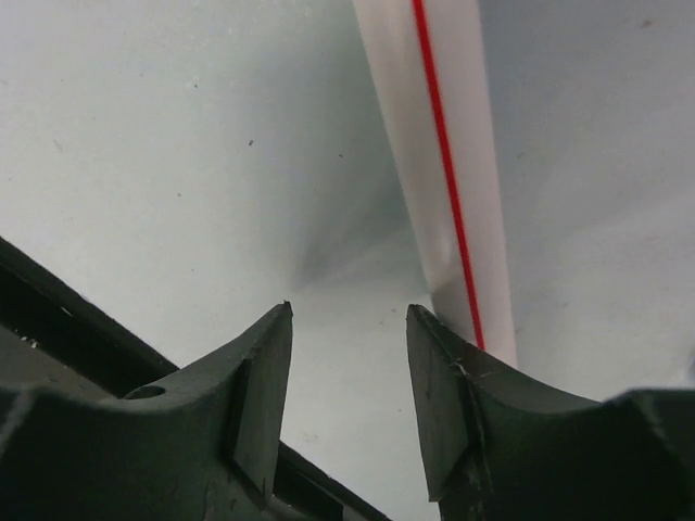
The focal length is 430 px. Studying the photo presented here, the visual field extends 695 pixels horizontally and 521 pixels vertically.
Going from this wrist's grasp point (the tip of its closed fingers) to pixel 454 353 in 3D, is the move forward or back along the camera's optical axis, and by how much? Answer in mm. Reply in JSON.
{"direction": "back", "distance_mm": 52}

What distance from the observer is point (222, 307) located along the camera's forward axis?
0.537 feet

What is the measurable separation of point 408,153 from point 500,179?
2.9cm

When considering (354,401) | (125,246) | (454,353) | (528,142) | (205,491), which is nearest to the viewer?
(205,491)

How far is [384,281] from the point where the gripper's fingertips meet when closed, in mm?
17

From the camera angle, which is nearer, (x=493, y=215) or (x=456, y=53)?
(x=456, y=53)

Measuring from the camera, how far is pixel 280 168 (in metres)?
0.127

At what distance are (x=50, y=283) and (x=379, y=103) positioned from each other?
0.487 feet

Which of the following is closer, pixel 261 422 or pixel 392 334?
pixel 261 422

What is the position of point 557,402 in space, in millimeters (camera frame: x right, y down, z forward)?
(32, 22, 67)

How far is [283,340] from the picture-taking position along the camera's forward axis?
0.132 m

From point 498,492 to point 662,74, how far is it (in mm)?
107

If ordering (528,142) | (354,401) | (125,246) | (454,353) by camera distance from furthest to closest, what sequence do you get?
(354,401), (125,246), (528,142), (454,353)

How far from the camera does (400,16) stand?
0.095 metres

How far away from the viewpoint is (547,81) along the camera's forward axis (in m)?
0.107

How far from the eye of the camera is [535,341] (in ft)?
0.539

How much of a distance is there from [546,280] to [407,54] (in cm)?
9.0

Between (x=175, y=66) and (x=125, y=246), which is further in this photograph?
(x=125, y=246)

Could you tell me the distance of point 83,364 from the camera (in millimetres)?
192

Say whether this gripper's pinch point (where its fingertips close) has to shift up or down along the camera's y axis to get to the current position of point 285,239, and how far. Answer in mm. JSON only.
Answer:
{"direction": "up", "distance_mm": 25}

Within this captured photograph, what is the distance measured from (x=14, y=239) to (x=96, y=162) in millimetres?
52

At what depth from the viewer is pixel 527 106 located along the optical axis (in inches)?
4.39

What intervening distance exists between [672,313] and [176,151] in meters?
0.177

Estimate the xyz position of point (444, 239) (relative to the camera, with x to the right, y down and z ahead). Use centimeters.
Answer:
(2.9, -0.8, 13.3)

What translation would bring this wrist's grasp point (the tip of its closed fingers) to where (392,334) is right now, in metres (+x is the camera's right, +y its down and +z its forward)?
(0.017, 0.011, 0.017)

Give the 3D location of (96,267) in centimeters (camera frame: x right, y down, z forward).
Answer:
(-9.5, 0.1, 15.6)

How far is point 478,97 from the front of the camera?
10.7 cm
